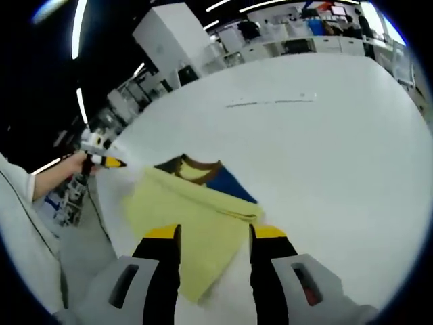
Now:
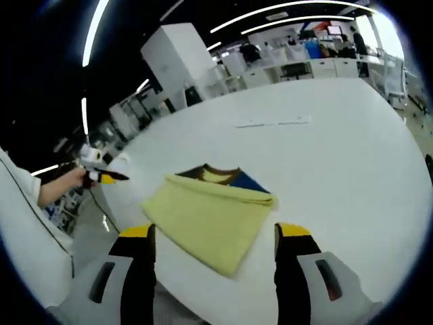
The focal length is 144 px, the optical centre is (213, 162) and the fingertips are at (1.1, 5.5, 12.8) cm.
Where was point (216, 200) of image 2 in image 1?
[188, 204]
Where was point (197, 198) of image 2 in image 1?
[172, 198]
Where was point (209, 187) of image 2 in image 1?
[183, 186]
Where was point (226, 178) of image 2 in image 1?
[204, 174]
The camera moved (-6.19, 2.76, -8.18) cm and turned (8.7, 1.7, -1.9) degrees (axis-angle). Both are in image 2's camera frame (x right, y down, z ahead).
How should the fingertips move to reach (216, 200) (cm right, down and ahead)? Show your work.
In image 1: (188, 204)
Lens distortion: small
Corrected for the turn = (188, 204) rotated by (-8.7, -1.7, 1.9) degrees = (180, 228)
Parallax in x = 180 − 216 = -36 px
Pixels from centre = 180 − 213 = -33 px
Depth = (focal length × move right − pixels from centre × move ahead) / parallax = (144 × (-6.19) − (-33) × (-8.18)) / (-36) = (-891.36 − 269.94) / (-36) = -1161.3 / (-36) = 32.3 cm
Right of the camera ≈ 0.5 cm
Down from the camera ≈ 8.5 cm
From the fingertips = (right, down, depth) − fingertips = (0.5, 8.5, 32.3) − (1.1, 5.5, 12.8) = (-0.6, 3.0, 19.5) cm
Between the fingers? no
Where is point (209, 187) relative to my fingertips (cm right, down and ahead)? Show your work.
In image 1: (183, 186)
Lens distortion: small
Corrected for the turn = (183, 186) rotated by (-8.7, -1.7, 1.9) degrees = (176, 208)
Parallax in x = 176 − 209 = -33 px
Pixels from centre = 176 − 213 = -37 px
Depth = (focal length × move right − pixels from centre × move ahead) / parallax = (144 × (-6.19) − (-37) × (-8.18)) / (-33) = (-891.36 − 302.66) / (-33) = -1194.02 / (-33) = 36.2 cm
Right of the camera ≈ -1.2 cm
Down from the camera ≈ 6.3 cm
From the fingertips = (right, down, depth) − fingertips = (-1.2, 6.3, 36.2) − (1.1, 5.5, 12.8) = (-2.3, 0.8, 23.4) cm
Between the fingers? no
